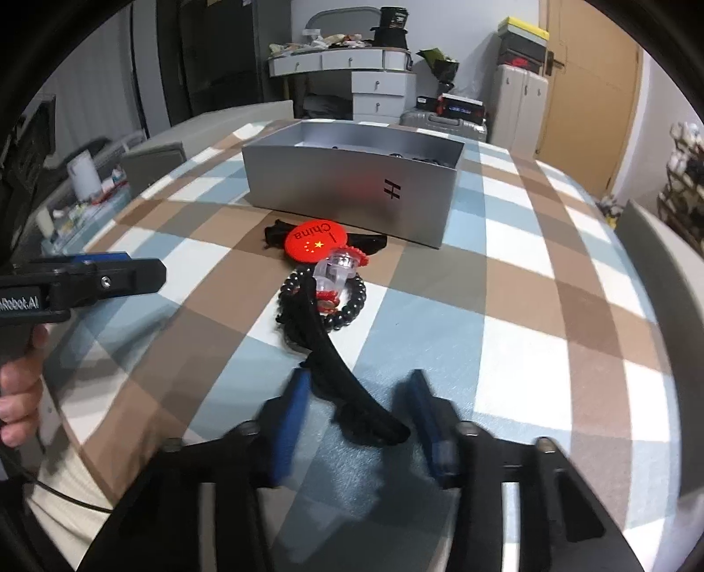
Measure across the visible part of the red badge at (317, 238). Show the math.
Physical size ≈ 4.2 cm
Edge pixels: (287, 254), (342, 226)
Size in pixels = sqrt((342 - 287)^2 + (254 - 226)^2) = 62 px
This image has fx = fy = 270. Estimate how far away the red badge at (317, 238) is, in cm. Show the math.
Distance = focal length * physical size / size in pixels = 270 * 4.2 / 62 = 18.3 cm
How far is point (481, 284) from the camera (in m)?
0.173
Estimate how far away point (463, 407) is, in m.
0.119
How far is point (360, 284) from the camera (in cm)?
16.2
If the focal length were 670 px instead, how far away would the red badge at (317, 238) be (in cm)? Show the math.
Distance = focal length * physical size / size in pixels = 670 * 4.2 / 62 = 45.4 cm
